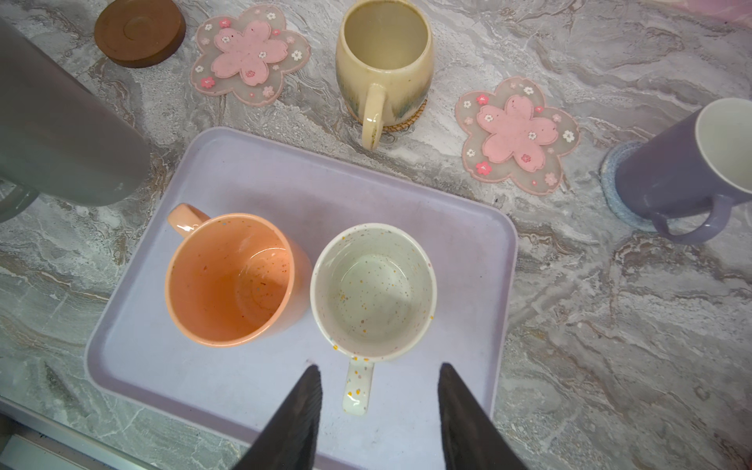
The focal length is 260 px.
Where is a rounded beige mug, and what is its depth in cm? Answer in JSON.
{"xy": [385, 43], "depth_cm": 28.4}
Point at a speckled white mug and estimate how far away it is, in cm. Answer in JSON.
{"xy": [374, 278], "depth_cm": 27.5}
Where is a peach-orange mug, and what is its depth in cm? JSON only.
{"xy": [239, 270], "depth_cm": 26.5}
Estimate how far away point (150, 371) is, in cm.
25.4
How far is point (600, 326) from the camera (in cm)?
27.5
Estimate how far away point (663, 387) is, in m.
0.261
